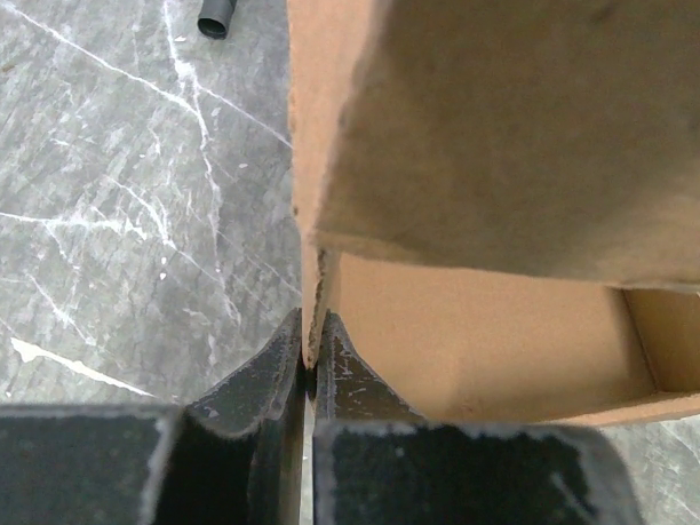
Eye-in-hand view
### What's the depth to the spot at (x=261, y=116)? Measure in cm.
36.0 cm

### Guess how far the spot at (x=149, y=80) is from the lens. Measure in cm.
37.8 cm

### Compare the spot at (x=403, y=381) with the spot at (x=64, y=70): which one is closer to the camera?
The spot at (x=403, y=381)

